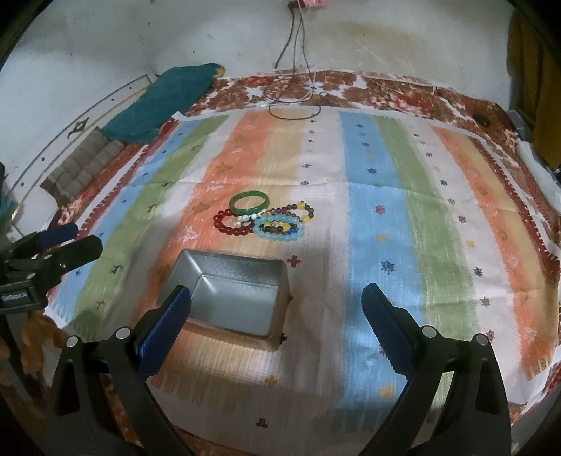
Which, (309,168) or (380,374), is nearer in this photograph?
(380,374)

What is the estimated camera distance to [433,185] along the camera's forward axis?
1.247 feet

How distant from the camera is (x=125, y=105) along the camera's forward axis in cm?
78.0

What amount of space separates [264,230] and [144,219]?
272 mm

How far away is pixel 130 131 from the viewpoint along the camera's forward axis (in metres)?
0.672

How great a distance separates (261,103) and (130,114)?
576 mm

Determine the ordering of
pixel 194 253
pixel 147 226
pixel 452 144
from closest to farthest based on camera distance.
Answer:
1. pixel 194 253
2. pixel 147 226
3. pixel 452 144

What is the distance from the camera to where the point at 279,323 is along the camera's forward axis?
22.0 centimetres

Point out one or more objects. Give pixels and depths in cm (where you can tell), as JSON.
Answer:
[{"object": "light blue bead bracelet", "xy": [279, 228]}, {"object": "teal blanket", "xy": [161, 101], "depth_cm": 71.2}, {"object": "mixed-colour bead bracelet", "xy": [293, 210]}, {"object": "red bead bracelet", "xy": [230, 222]}, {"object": "green bangle", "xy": [250, 202]}, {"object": "striped cloth", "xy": [386, 210], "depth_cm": 34.8}]

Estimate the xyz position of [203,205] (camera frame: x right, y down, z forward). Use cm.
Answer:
(-15.0, -4.7, 40.2)

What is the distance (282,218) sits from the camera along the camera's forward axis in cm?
36.3

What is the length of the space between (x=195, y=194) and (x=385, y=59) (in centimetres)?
100.1

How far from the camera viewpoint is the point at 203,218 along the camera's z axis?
15.00 inches

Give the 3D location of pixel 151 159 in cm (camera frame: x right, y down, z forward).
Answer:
(-40.5, -22.1, 57.3)

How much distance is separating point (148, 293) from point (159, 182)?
31.4cm

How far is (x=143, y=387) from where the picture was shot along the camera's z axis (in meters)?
0.044

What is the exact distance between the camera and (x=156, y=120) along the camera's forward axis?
27.21 inches

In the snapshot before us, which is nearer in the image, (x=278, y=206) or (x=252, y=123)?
(x=278, y=206)
